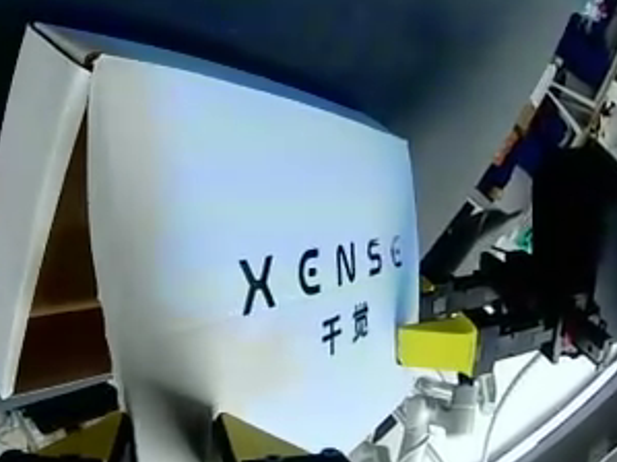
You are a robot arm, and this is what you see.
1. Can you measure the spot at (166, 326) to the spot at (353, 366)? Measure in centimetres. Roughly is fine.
11 cm
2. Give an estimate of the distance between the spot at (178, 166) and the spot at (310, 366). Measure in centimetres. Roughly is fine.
9 cm
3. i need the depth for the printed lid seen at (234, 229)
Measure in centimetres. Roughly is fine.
12 cm
